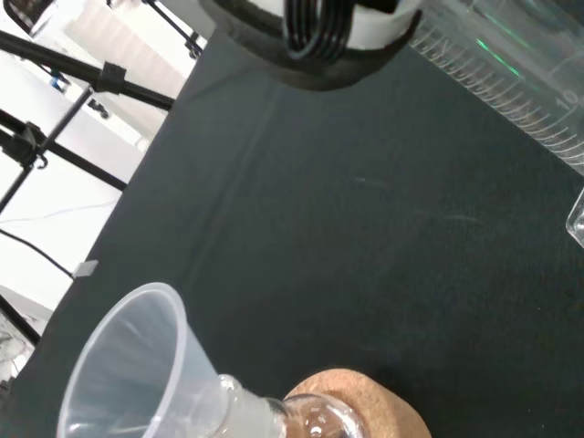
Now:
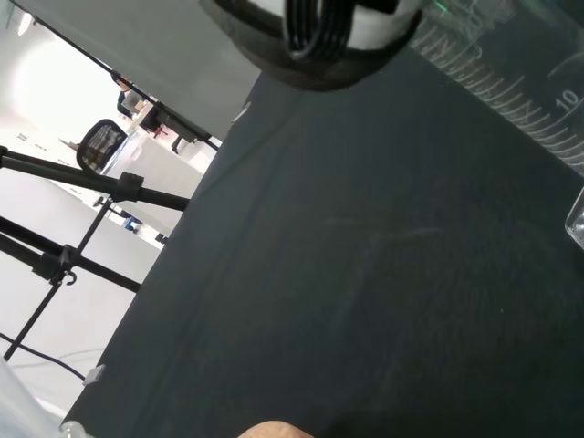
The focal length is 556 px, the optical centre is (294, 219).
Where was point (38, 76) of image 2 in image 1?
out of view
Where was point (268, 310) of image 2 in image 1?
[297, 251]
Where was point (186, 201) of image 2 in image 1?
[170, 100]
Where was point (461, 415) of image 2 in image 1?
[502, 384]
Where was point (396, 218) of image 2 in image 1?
[435, 197]
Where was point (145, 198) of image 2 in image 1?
[128, 92]
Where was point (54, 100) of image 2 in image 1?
out of view
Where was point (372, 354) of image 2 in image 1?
[416, 318]
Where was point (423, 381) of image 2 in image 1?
[467, 351]
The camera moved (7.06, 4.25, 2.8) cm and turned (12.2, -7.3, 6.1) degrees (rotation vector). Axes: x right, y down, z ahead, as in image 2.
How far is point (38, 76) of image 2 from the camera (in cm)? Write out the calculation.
Same point in image 1: out of view, so can't triangulate
Depth by eye ~ 550.0 cm
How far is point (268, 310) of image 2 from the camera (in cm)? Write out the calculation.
Same point in image 1: (297, 251)
Lens distortion: small
With the camera's turn undone = (297, 251) rotated by (-12.2, 7.3, -6.1) degrees = (380, 370)
Disparity in x = 380 - 268 = 112 px
Pixels from centre = 380 - 294 = 86 px
Depth = (focal length * move right - pixels from centre * move ahead) / disparity = (556 * 7.06 - 86 * 2.8) / 112 = (3925.36 - 240.8) / 112 = 3684.56 / 112 = 32.9 cm
